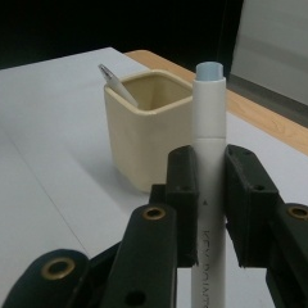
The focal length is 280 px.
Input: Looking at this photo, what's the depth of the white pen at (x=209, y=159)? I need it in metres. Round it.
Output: 0.09
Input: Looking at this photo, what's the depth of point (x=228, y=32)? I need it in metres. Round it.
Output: 1.67
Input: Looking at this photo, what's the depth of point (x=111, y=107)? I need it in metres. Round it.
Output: 0.28
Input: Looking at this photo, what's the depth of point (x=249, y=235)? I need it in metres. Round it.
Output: 0.07
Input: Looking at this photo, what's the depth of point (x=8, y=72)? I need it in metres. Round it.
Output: 0.56
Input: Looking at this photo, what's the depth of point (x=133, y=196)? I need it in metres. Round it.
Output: 0.31
